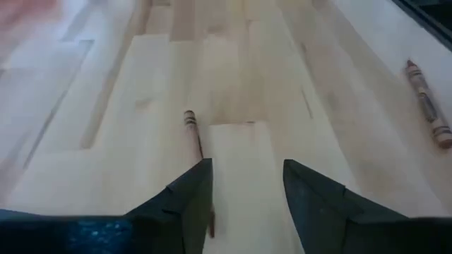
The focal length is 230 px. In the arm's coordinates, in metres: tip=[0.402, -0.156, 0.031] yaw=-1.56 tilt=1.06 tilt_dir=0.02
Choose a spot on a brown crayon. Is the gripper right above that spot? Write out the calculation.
Brown crayon: pixel (193, 137)
Going straight down, the gripper lands at: (246, 200)
Gap right in the picture ≈ -0.036 m
Gap up in the picture ≈ 0.047 m
Picture right, in the arm's axes = (cos(yaw), sin(yaw)) = (cos(-1.56), sin(-1.56)) = (0.011, -1.000)
Picture up, in the arm's axes = (-sin(yaw), cos(yaw)) = (1.000, 0.011)
Move = gap right · picture right + gap up · picture up = -0.036 · (0.011, -1.000) + 0.047 · (1.000, 0.011) = (0.047, 0.037) m
Goal = tip + move = (0.402, -0.156) + (0.047, 0.037) = (0.449, -0.119) m
Length of the move = √(0.047² + 0.037²) = 0.060 m
Lined up (within 0.02 m)? 0.060 ≥ 0.02, so no
